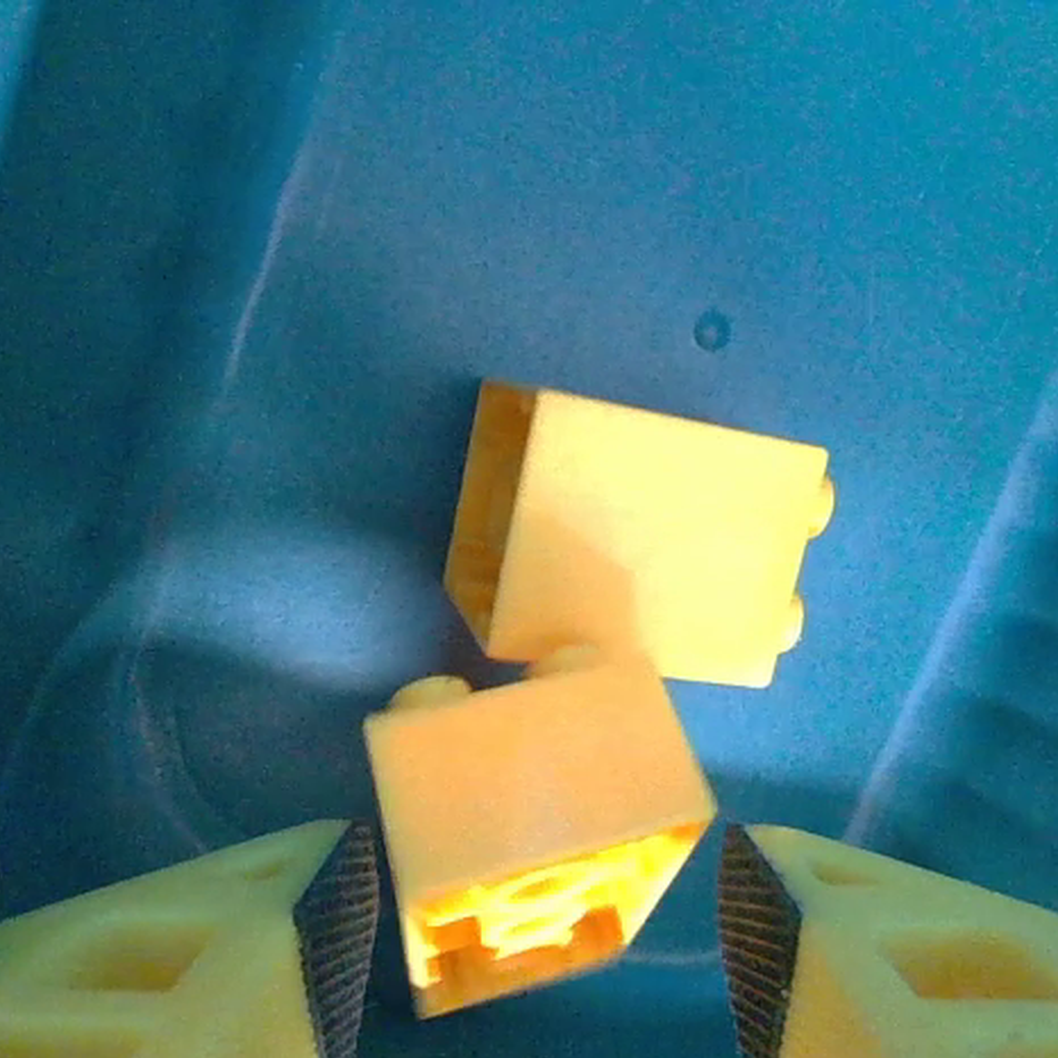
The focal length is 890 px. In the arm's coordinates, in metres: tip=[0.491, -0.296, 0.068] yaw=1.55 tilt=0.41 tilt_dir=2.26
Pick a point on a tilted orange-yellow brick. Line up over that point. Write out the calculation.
Tilted orange-yellow brick: pixel (532, 827)
Spot straight below the gripper: (547, 868)
Gap right in the image ≈ -0.003 m
Gap up in the image ≈ 0.008 m
Image right, in the arm's axes = (cos(yaw), sin(yaw)) = (cos(1.55), sin(1.55)) = (0.021, 1.000)
Image up, in the arm's axes = (-sin(yaw), cos(yaw)) = (-1.000, 0.021)
Move = gap right × image right + gap up × image up = -0.003 × (0.021, 1.000) + 0.008 × (-1.000, 0.021) = (-0.008, -0.003) m
Target = tip + move = (0.491, -0.296) + (-0.008, -0.003) = (0.483, -0.299) m
Distance to move = √((-0.008)² + (-0.003)²) = 0.009 m
Lined up before moving (within 0.02 m)? 0.009 < 0.02, so yes
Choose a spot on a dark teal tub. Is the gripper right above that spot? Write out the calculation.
Dark teal tub: pixel (832, 205)
Spot straight below the gripper: (547, 868)
Gap right in the image ≈ 0.060 m
Gap up in the image ≈ 0.076 m
Image right, in the arm's axes = (cos(yaw), sin(yaw)) = (cos(1.55), sin(1.55)) = (0.021, 1.000)
Image up, in the arm's axes = (-sin(yaw), cos(yaw)) = (-1.000, 0.021)
Move = gap right × image right + gap up × image up = 0.060 × (0.021, 1.000) + 0.076 × (-1.000, 0.021) = (-0.075, 0.062) m
Target = tip + move = (0.491, -0.296) + (-0.075, 0.062) = (0.416, -0.234) m
Distance to move = √((-0.075)² + 0.062²) = 0.097 m
Lined up (within 0.02 m)? 0.097 ≥ 0.02, so no
